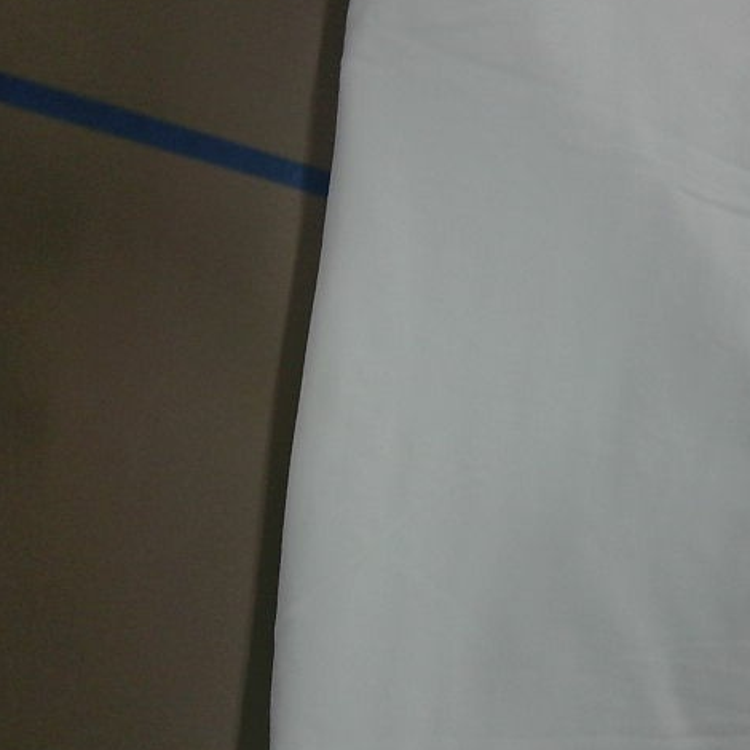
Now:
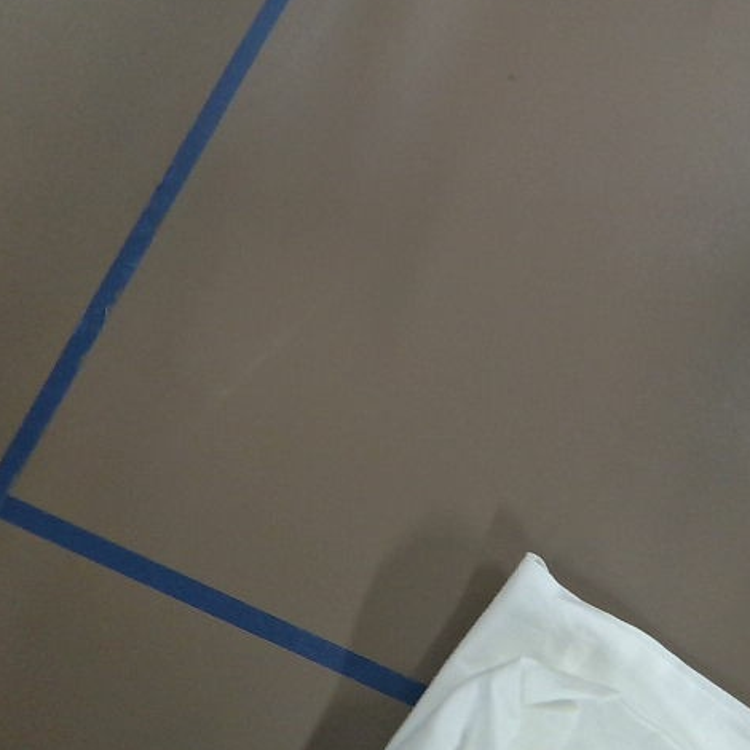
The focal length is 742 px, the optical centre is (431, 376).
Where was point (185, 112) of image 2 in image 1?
out of view
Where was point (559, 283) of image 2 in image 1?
out of view
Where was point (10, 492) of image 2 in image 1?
out of view
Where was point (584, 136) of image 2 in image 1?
out of view
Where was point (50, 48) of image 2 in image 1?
out of view
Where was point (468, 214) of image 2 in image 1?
out of view
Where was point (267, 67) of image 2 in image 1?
out of view
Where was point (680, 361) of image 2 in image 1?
out of view
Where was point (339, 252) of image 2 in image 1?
out of view
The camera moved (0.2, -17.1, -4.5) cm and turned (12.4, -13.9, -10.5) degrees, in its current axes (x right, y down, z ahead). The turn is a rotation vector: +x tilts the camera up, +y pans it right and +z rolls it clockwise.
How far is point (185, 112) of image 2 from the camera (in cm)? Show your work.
Match in image 1: out of view, so can't triangulate
Depth ≈ 35.1 cm
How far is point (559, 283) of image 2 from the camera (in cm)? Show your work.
Match in image 1: out of view, so can't triangulate
Depth ≈ 35.8 cm
